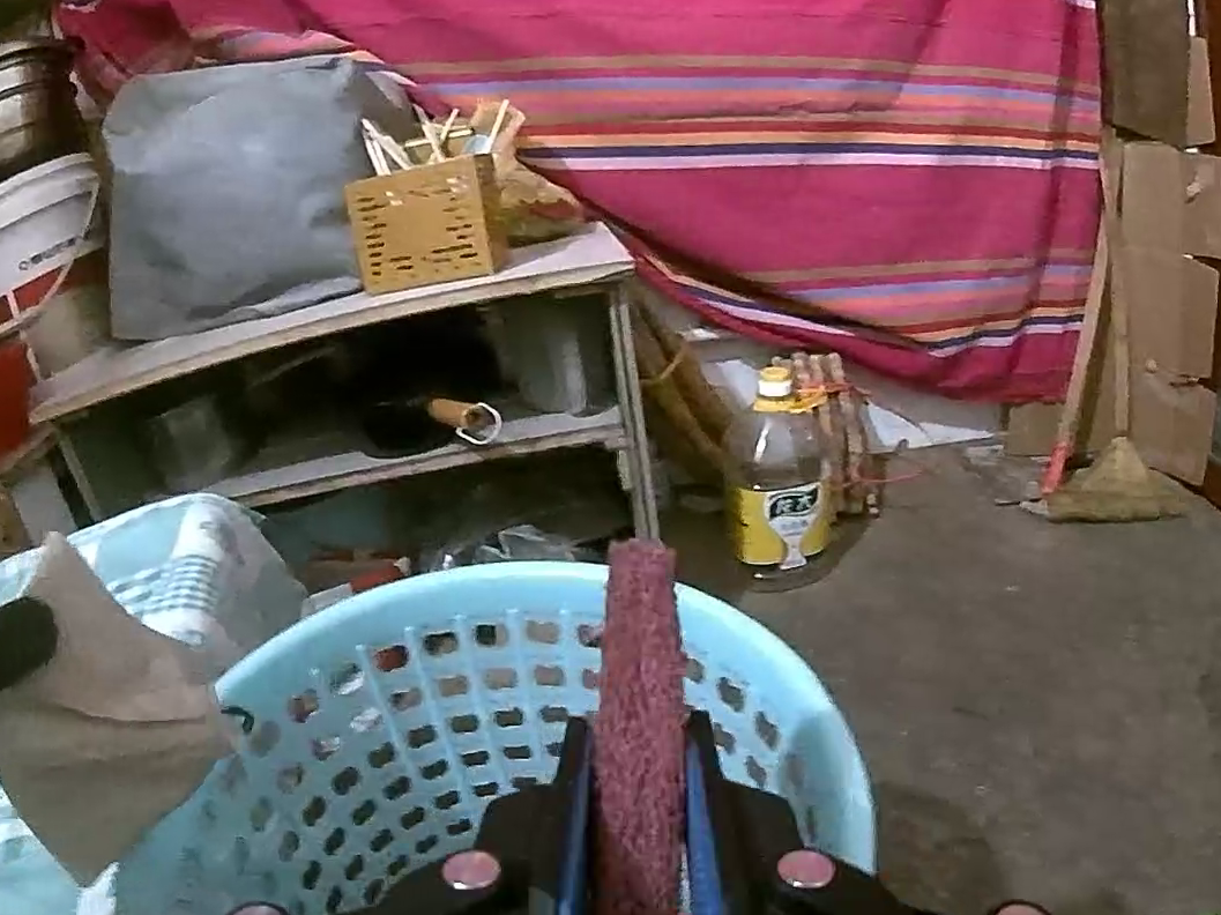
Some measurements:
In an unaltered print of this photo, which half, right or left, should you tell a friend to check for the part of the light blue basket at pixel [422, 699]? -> Left.
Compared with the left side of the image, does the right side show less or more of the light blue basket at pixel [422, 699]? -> Less.
